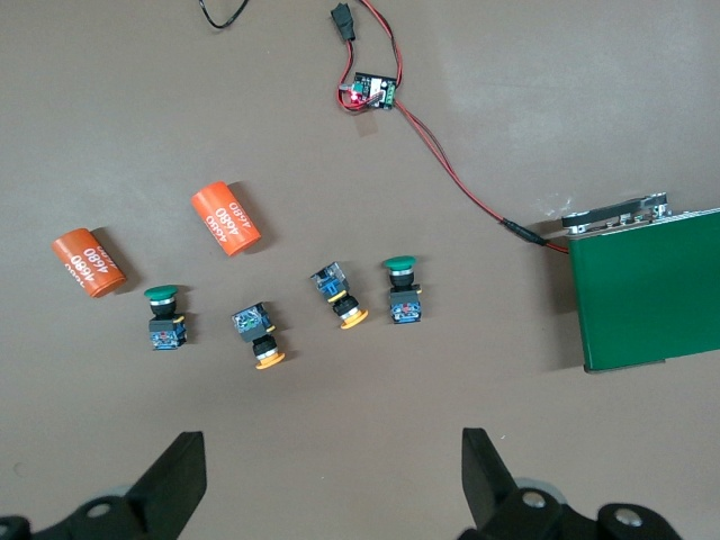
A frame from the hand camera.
What move in the plane perpendicular to the gripper's axis makes the tool tip face the green cap located at (401, 263) head-on in inches? Number only. Use signs: + is left and down.
[-2.1, -1.7]

What move in the plane perpendicular to the gripper's axis makes the tool tip face the small circuit board located at (376, 89) head-on in inches? Number only. Count left and down as positive.
[-1.0, -9.7]

Quick one: depth of the small circuit board located at (376, 89) in inches? Number only.
19.7

What is the depth gap between the gripper fingertips and the green cap located at (401, 263), along the approach direction only in inches? Number only.
14.0

